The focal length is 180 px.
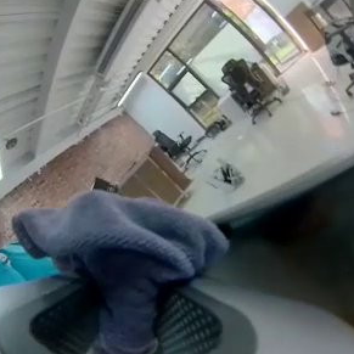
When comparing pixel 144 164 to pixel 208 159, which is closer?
pixel 144 164

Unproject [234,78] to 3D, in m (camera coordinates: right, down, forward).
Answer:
(0.994, -1.596, 2.892)

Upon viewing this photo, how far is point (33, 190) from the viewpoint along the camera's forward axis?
2.751m

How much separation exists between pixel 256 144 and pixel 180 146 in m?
1.858

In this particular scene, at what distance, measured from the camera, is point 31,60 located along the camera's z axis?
1454 mm

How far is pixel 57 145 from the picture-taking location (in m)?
3.368

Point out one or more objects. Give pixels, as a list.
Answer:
- cloth [125,254]

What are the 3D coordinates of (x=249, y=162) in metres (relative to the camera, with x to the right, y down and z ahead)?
(0.994, -0.196, 2.527)

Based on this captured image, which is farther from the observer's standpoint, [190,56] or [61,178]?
[190,56]

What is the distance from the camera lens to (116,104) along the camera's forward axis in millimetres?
4699

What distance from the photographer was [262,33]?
12.112 ft

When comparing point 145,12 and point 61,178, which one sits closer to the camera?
point 145,12

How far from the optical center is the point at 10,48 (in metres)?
1.087

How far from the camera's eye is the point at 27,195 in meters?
2.643

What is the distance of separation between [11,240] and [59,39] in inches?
124.96

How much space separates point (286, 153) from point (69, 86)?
10.856 feet

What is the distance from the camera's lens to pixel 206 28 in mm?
3882

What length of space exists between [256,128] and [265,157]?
3.425 ft
